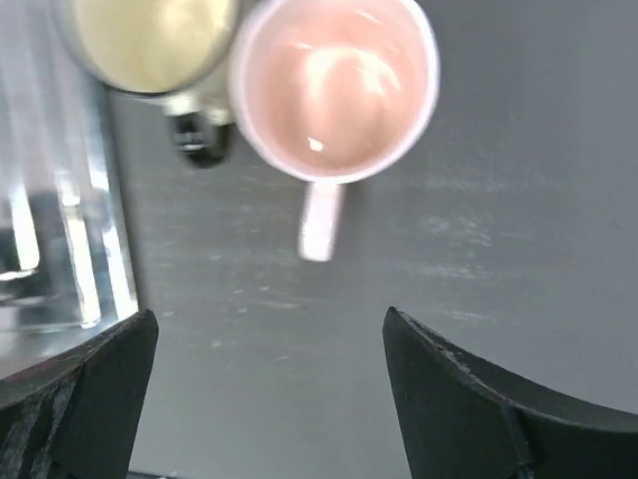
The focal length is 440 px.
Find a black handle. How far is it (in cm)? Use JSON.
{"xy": [200, 140], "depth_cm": 22.2}
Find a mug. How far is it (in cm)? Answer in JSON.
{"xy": [334, 64], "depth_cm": 26.7}
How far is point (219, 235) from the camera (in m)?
0.304
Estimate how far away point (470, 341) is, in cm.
28.3
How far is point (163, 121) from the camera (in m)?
0.298
